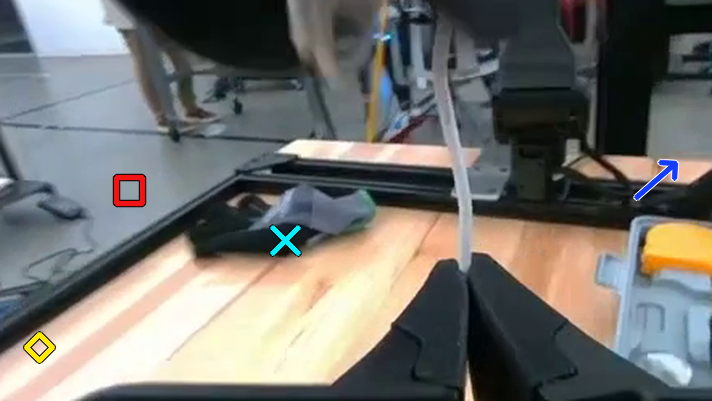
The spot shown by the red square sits two hundred eighty-one centimetres from the camera.
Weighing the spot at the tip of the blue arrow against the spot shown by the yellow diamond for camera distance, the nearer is the spot shown by the yellow diamond.
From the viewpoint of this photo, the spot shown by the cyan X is fifty-three centimetres away.
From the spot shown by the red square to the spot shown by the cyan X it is two hundred fifty-three centimetres.
